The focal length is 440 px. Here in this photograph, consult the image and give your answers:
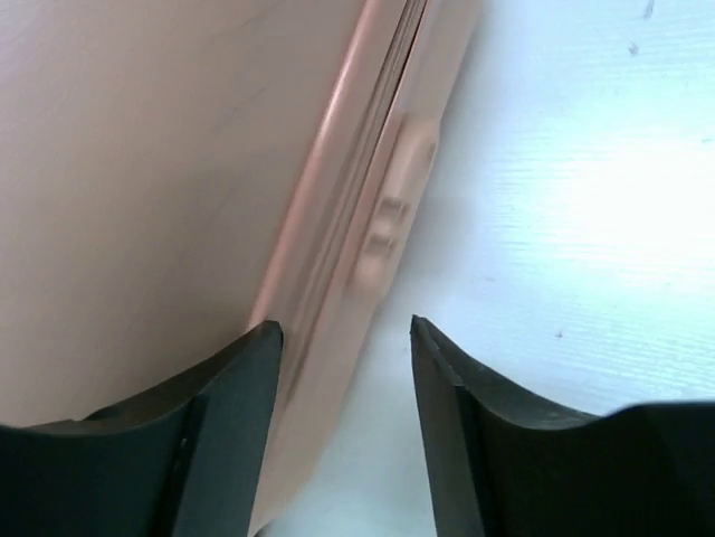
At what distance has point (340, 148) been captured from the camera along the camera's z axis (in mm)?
151

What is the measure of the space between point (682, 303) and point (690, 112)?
0.095 m

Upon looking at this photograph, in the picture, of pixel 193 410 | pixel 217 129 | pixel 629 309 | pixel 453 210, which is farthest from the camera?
pixel 453 210

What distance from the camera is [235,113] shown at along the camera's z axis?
12.3cm

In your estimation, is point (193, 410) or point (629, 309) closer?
point (193, 410)

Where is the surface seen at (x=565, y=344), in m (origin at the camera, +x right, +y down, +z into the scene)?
(0.109, 0.038, 0.232)

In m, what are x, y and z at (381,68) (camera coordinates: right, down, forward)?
(0.008, -0.071, 0.154)

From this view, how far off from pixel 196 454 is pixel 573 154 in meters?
0.236

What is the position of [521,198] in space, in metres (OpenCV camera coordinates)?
(0.091, -0.041, 0.247)

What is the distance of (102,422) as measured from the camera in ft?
0.221

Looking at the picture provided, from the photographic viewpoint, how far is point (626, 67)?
0.230 metres

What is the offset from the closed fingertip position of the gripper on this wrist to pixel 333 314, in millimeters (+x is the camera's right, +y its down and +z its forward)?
(-5, -2, 30)

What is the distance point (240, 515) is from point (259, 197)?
8.7 centimetres

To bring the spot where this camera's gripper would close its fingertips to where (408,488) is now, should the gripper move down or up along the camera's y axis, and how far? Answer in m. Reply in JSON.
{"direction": "down", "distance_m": 0.110}

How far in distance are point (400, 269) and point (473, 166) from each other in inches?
2.95

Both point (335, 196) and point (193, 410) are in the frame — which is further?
point (335, 196)

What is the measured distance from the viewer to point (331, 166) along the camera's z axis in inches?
5.93

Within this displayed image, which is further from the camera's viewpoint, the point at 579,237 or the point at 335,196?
the point at 579,237

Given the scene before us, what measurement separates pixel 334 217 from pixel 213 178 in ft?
0.158

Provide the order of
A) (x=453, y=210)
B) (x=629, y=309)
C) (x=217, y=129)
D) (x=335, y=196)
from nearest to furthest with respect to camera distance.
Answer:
(x=217, y=129) → (x=335, y=196) → (x=629, y=309) → (x=453, y=210)

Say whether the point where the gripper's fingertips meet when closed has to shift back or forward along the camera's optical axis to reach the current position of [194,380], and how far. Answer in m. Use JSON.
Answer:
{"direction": "back", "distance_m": 0.057}

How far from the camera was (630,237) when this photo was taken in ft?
0.733

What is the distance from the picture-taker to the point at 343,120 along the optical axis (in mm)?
148

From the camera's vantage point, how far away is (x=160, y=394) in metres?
0.086

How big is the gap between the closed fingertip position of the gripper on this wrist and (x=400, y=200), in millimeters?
60

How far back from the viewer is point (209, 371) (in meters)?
0.098

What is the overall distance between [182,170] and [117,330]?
1.78 inches
